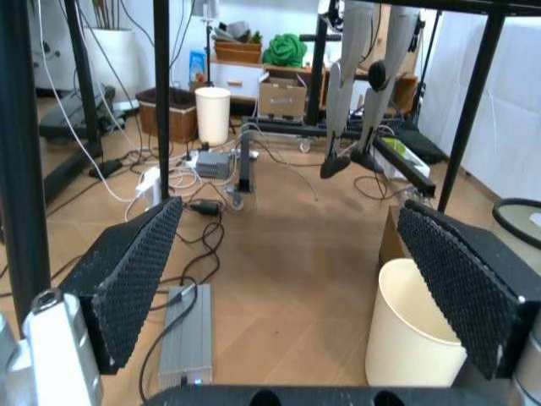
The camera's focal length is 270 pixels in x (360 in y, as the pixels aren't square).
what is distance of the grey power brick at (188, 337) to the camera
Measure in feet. 2.6 feet
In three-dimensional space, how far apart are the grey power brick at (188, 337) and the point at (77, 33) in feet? 4.6 feet
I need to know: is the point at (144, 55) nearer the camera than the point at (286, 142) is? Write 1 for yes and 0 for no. 0
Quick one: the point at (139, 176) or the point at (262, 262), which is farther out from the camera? the point at (139, 176)
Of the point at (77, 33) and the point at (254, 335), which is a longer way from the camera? the point at (77, 33)
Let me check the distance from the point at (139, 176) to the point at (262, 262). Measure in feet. 2.9 feet
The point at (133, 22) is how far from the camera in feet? 7.9 feet
